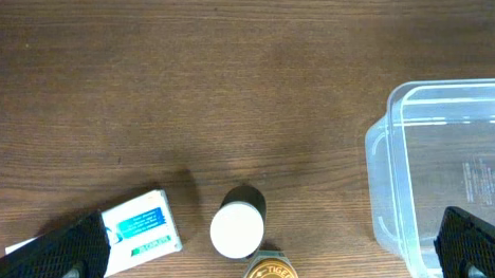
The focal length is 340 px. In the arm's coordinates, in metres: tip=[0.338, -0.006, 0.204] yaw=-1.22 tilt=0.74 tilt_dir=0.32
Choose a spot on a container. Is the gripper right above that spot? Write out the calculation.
Container: at (492, 147)
Going straight down, the gripper lands at: (267, 217)
Gap right in the picture ≈ 0.216 m
Gap up in the picture ≈ 0.063 m
Picture right, in the arm's axes = (cos(yaw), sin(yaw)) = (cos(-1.22), sin(-1.22)) = (0.344, -0.939)
Picture up, in the arm's axes = (-sin(yaw), cos(yaw)) = (0.939, 0.344)
Move = gap right · picture right + gap up · picture up = 0.216 · (0.344, -0.939) + 0.063 · (0.939, 0.344) = (0.133, -0.181) m
Target = tip + move = (0.338, -0.006) + (0.133, -0.181) = (0.471, -0.187) m
Distance to move = √(0.133² + (-0.181)²) = 0.225 m
Lined up (within 0.02 m)? 0.225 ≥ 0.02, so no
